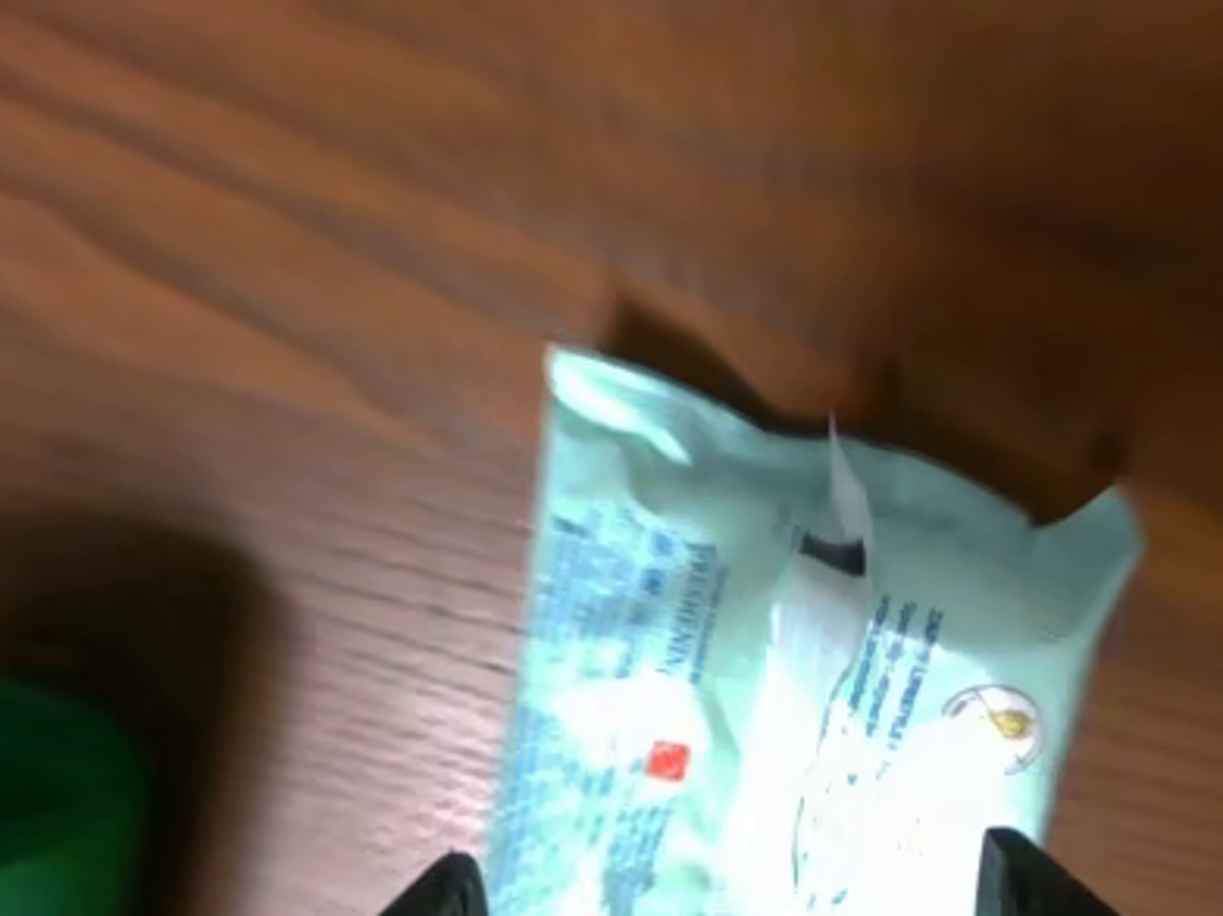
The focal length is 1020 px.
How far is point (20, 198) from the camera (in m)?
0.159
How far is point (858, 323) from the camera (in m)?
0.148
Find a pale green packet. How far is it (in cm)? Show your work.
Position in the image: (817, 623)
Endpoints: (510, 734), (1048, 798)
Size in pixels = √((1048 − 510)² + (798 − 734)²) = 542 px
True size ≈ 7.5 cm
Depth = focal length × true size / size in pixels = 1020 × 7.5 / 542 = 14.1 cm
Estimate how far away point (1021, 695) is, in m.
0.132
